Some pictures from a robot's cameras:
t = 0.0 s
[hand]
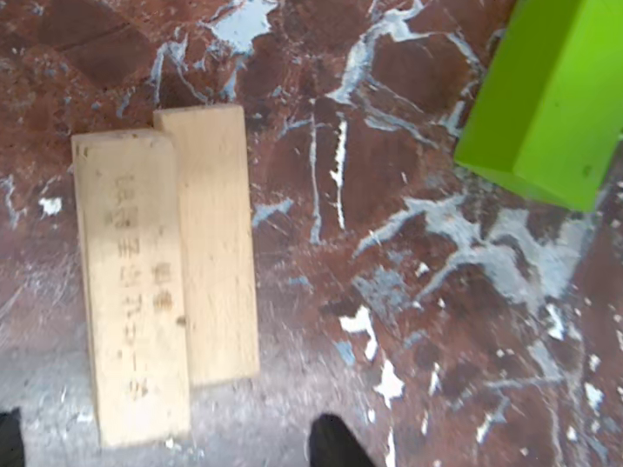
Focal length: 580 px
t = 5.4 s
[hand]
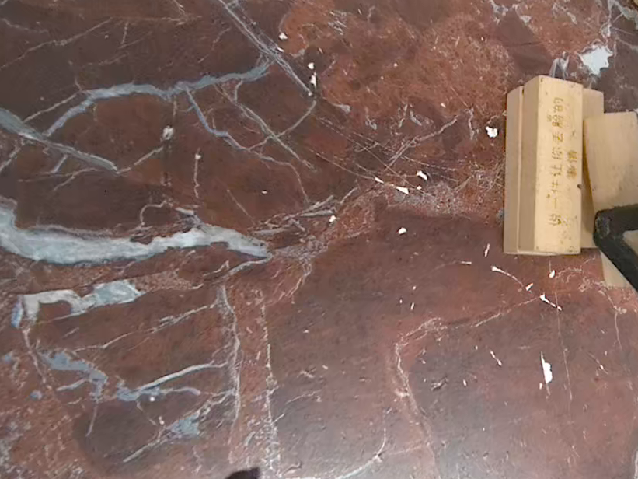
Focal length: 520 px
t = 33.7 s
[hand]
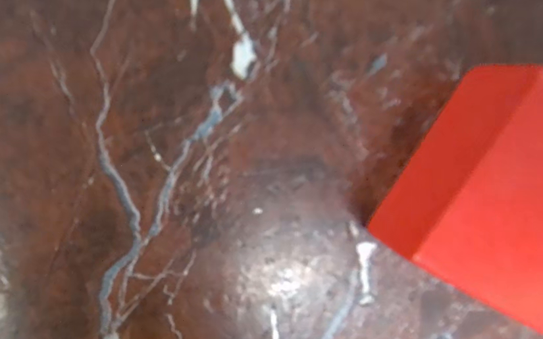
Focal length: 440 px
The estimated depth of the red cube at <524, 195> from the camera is 8.0 centimeters.
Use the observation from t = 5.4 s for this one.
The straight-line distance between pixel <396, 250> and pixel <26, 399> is 13.7 centimeters.
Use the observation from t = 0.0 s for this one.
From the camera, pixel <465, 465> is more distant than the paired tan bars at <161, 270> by 9.2 centimeters.
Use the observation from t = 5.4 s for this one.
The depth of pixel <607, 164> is 21.7 centimeters.
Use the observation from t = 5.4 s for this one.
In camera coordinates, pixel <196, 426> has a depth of 22.3 centimeters.
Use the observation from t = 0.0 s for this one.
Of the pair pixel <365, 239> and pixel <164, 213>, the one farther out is pixel <365, 239>.
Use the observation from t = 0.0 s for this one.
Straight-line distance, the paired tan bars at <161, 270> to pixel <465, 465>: 14.3 centimeters.
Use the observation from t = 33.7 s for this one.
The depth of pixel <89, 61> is 7.0 centimeters.
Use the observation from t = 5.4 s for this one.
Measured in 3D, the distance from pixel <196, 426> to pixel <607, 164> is 19.9 centimeters.
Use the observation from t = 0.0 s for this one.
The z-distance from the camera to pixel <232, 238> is 17.2 centimeters.
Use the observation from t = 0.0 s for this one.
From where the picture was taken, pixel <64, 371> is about 17.6 centimeters away.
